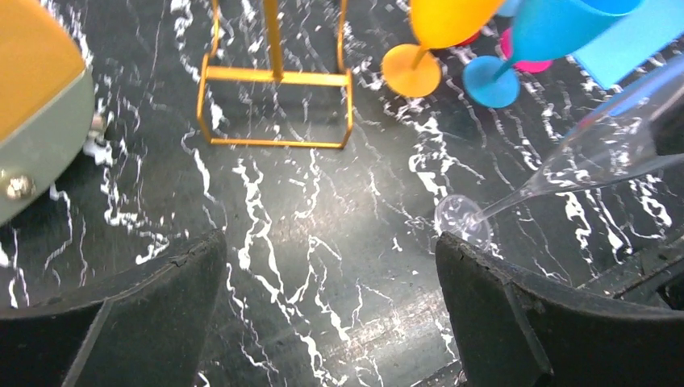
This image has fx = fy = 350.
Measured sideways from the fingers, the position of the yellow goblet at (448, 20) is 10 centimeters right.
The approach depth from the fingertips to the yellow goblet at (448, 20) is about 23 centimeters.
